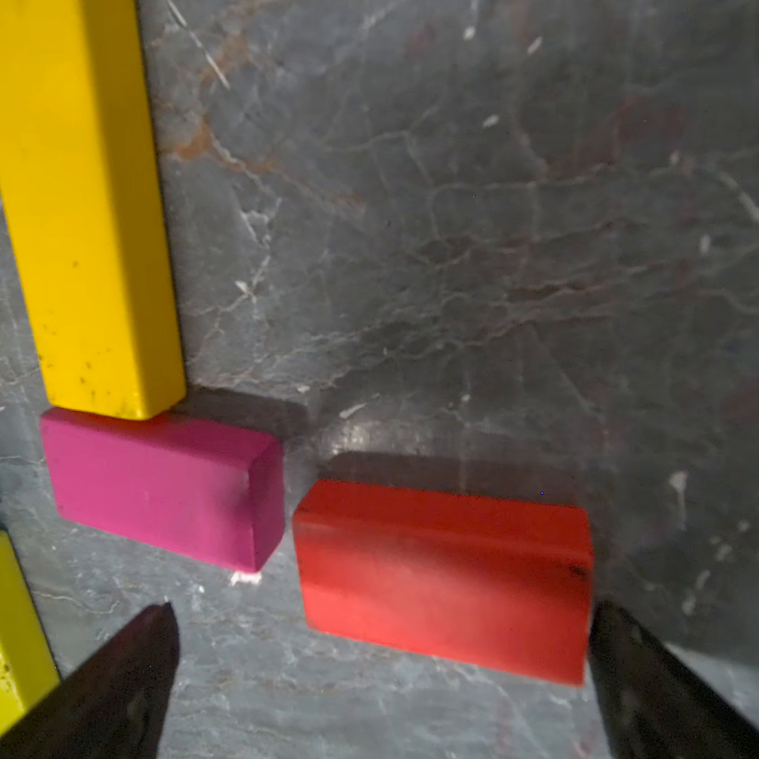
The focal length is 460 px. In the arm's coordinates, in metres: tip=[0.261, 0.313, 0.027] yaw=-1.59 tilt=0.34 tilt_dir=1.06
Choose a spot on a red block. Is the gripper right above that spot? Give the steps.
Red block: at (442, 577)
Going straight down, the gripper lands at: (401, 621)
Offset right in the picture ≈ 0.008 m
Offset up in the picture ≈ 0.012 m
Picture right, in the arm's axes = (cos(yaw), sin(yaw)) = (cos(-1.59), sin(-1.59)) = (-0.019, -1.000)
Picture up, in the arm's axes = (-sin(yaw), cos(yaw)) = (1.000, -0.019)
Move = offset right * picture right + offset up * picture up = 0.008 * (-0.019, -1.000) + 0.012 * (1.000, -0.019) = (0.012, -0.008) m
Goal = tip + move = (0.261, 0.313) + (0.012, -0.008) = (0.273, 0.305) m
Distance to move = sqrt(0.012^2 + (-0.008)^2) = 0.014 m
Lined up (within 0.02 m)? 0.014 < 0.02, so yes
